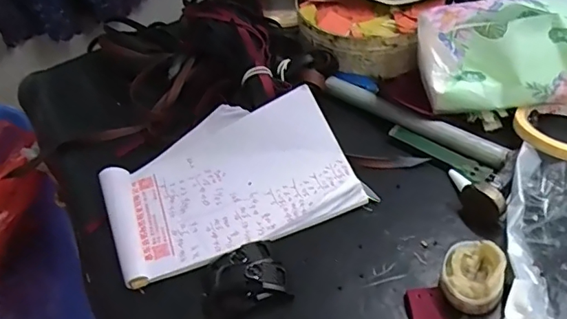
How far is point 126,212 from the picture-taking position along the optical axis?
441 millimetres

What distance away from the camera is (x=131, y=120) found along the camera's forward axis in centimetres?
55.0

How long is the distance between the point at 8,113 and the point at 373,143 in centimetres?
61.3

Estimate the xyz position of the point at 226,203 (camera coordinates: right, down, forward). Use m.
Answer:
(-0.053, 0.040, 0.450)

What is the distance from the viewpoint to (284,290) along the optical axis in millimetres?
376

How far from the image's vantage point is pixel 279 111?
1.560 ft

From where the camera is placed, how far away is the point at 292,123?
0.468 metres

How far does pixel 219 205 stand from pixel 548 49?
0.326m

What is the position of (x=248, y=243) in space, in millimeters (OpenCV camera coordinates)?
(-30, 71, 416)

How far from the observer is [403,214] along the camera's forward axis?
0.426 m

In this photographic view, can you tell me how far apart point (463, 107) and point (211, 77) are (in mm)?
269

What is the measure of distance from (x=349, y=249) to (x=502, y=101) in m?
0.201

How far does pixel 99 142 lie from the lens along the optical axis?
54.4 cm

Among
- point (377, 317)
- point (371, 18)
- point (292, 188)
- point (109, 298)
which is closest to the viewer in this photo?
point (377, 317)

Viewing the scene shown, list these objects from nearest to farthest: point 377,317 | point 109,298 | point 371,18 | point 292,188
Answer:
point 377,317
point 109,298
point 292,188
point 371,18

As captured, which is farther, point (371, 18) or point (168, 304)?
point (371, 18)

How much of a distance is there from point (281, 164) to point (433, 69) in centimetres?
16.8

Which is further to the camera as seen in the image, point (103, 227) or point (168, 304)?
point (103, 227)

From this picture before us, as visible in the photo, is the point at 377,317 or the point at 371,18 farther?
the point at 371,18

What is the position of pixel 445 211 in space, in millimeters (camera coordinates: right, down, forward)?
(138, 44, 419)

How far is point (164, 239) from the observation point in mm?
430

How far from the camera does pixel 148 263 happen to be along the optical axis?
412 millimetres

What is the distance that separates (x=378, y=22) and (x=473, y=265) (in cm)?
30.6
